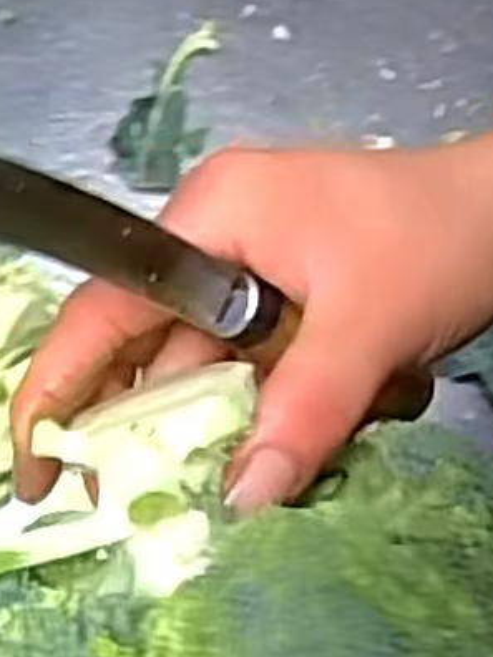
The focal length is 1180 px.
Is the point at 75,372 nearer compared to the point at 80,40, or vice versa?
the point at 75,372

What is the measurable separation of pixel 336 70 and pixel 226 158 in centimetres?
42.0

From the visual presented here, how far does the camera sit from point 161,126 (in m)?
0.654

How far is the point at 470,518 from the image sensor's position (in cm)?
24.9

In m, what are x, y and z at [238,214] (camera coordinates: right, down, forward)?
(-0.002, -0.026, 0.271)

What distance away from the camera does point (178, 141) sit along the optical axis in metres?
0.661

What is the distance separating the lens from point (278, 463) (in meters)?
0.244

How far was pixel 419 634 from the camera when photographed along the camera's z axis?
0.741 feet

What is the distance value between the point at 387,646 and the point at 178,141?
1.560 ft

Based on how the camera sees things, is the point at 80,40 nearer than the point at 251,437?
No

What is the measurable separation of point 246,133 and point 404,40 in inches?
4.35

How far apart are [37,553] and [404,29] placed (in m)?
0.502

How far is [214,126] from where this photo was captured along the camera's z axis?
2.187ft

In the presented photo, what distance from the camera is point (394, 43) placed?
68.7cm

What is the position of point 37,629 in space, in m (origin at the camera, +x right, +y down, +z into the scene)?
(-0.040, 0.058, 0.228)

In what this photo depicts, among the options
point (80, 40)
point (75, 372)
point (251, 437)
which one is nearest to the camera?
point (251, 437)

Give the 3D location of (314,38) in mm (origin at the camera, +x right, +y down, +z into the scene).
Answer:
(39, -168, 684)

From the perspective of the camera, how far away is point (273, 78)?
67.5cm

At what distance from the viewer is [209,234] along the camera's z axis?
0.270 metres

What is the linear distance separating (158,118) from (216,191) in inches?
15.30

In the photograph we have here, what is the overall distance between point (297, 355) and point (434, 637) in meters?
0.064

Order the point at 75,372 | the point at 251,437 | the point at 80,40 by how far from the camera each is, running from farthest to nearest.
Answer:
the point at 80,40 → the point at 75,372 → the point at 251,437
